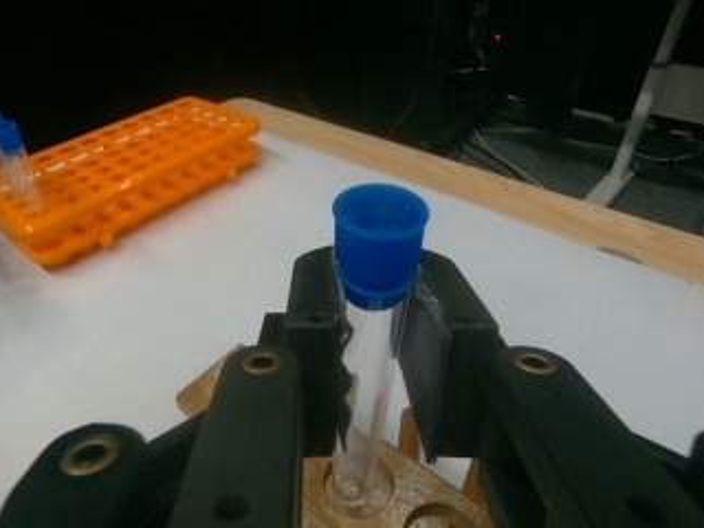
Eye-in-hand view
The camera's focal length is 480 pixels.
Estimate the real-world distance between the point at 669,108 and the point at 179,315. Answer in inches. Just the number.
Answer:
64.1
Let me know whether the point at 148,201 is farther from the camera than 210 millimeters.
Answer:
yes
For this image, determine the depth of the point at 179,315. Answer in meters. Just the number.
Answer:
0.330
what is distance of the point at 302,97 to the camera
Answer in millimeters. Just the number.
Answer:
1670
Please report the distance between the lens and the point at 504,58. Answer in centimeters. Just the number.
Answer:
195.5
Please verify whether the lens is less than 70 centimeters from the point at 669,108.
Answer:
no
